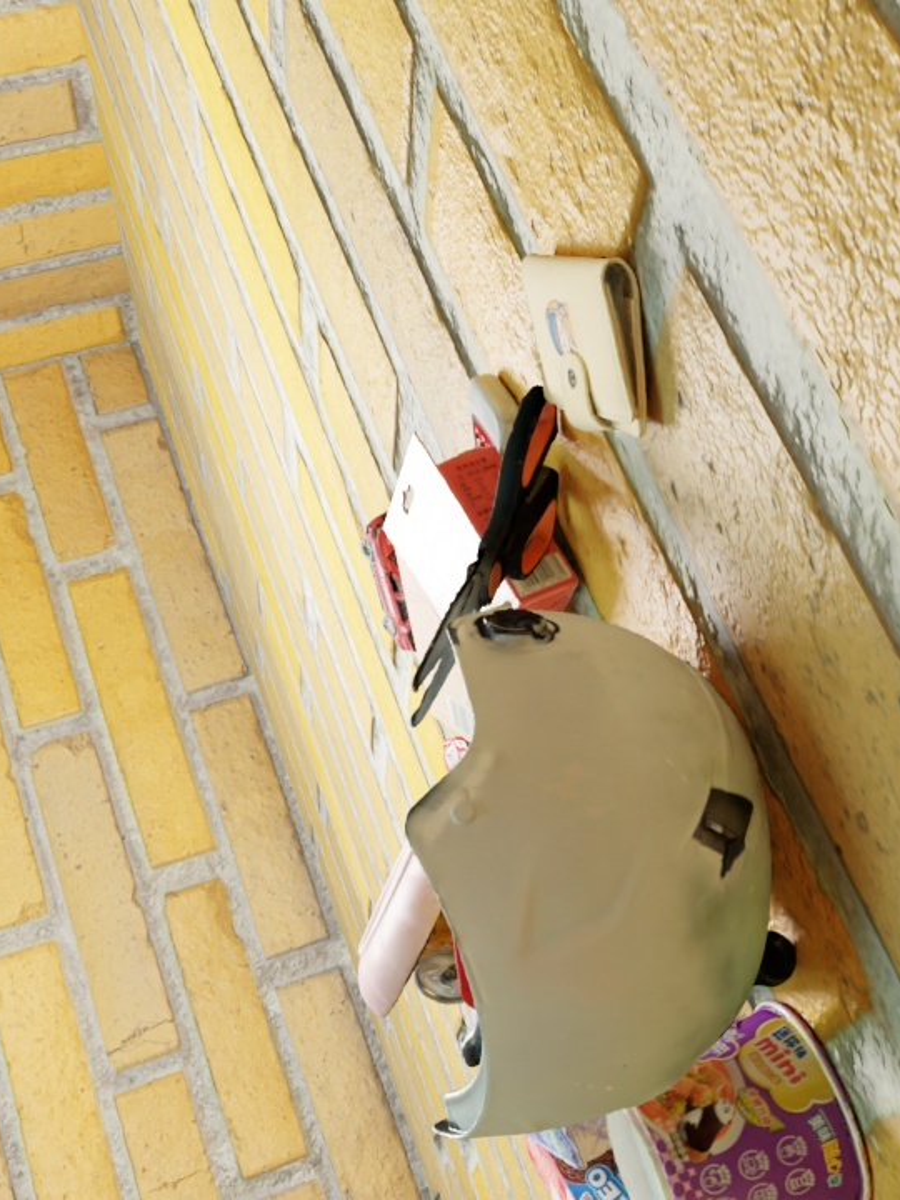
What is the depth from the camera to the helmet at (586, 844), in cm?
70.1
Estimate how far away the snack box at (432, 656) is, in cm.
115.7
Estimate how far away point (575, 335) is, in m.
0.725
